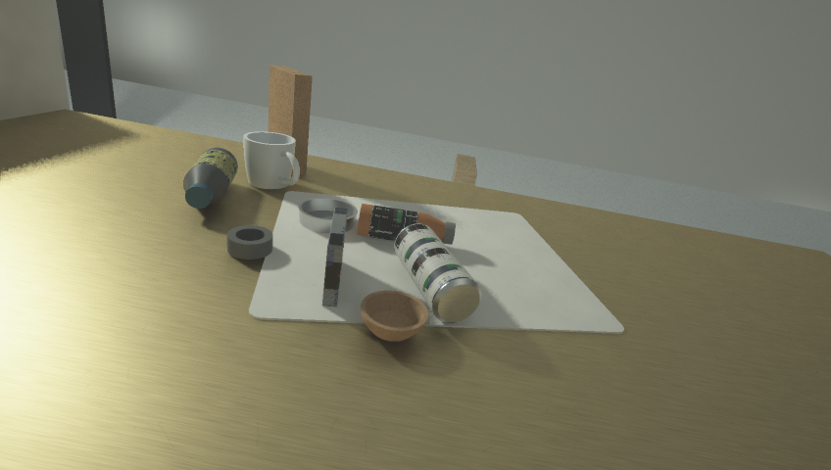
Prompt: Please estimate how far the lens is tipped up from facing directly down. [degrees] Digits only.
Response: 66

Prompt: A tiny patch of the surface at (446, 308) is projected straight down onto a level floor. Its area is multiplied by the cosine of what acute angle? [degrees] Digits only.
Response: 90

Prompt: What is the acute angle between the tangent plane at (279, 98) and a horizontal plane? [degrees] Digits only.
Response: 90

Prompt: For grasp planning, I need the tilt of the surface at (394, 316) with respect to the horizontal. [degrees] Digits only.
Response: 1

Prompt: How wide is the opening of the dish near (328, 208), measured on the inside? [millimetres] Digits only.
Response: 73

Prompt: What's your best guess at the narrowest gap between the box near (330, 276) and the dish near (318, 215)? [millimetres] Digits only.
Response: 71

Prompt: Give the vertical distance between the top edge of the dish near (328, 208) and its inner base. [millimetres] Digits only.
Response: 18

